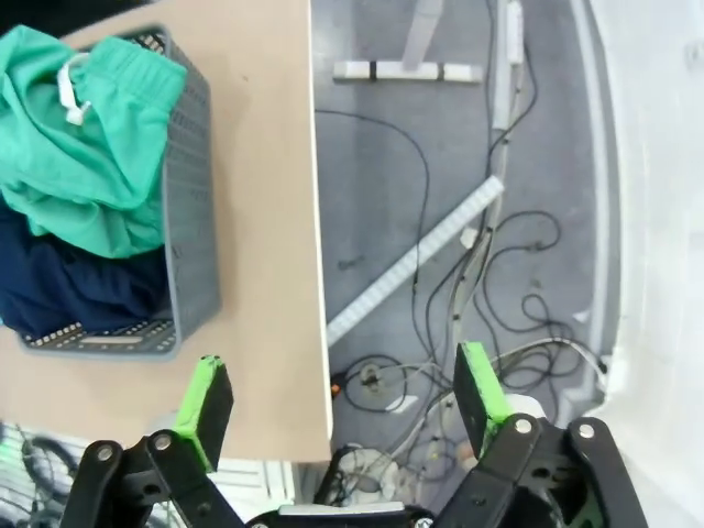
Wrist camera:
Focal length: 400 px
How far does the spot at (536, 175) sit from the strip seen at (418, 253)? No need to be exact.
roughly 17 in

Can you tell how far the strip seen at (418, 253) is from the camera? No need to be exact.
roughly 43 in

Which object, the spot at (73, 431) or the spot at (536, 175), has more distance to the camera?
the spot at (536, 175)

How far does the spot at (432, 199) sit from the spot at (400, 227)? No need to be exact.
roughly 5 in

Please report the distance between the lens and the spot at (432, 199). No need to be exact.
roughly 43 in

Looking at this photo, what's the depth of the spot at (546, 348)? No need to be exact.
roughly 45 in

